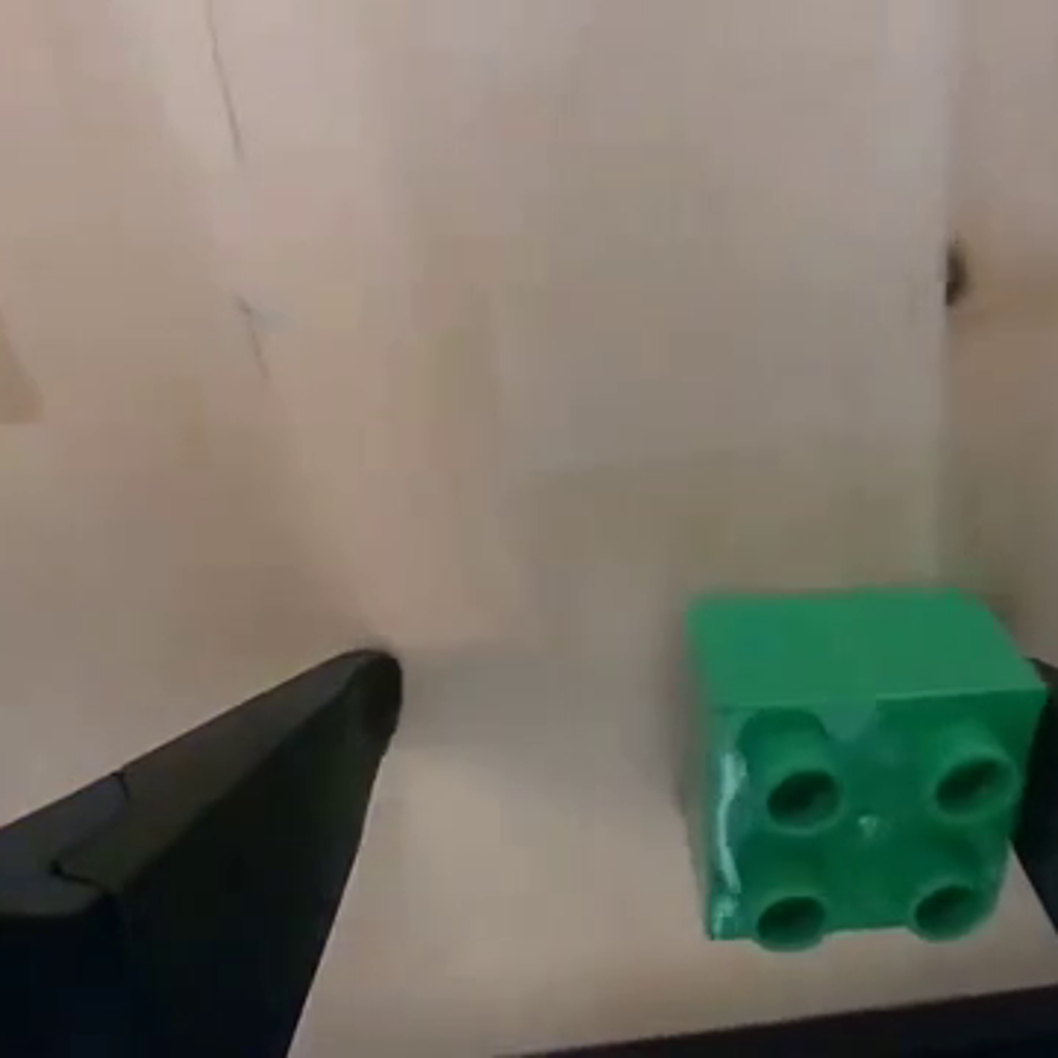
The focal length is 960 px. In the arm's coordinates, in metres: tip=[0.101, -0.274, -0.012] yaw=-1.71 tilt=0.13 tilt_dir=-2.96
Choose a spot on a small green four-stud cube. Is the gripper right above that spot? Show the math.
Small green four-stud cube: pixel (859, 768)
Going straight down, the gripper lands at: (688, 703)
Offset right in the picture: about 0.013 m
Offset up in the picture: about 0.006 m (measured in the arm's xy plane; from this camera angle, the point appears below the landing spot)
Picture right, in the arm's axes = (cos(yaw), sin(yaw)) = (cos(-1.71), sin(-1.71)) = (-0.139, -0.990)
Picture up, in the arm's axes = (-sin(yaw), cos(yaw)) = (0.990, -0.139)
Move = offset right * picture right + offset up * picture up = 0.013 * (-0.139, -0.990) + 0.006 * (0.990, -0.139) = (0.004, -0.014) m
Goal = tip + move = (0.101, -0.274) + (0.004, -0.014) = (0.105, -0.288) m
Length of the move = sqrt(0.004^2 + (-0.014)^2) = 0.015 m
Lined up (within 0.02 m)? 0.015 < 0.02, so yes
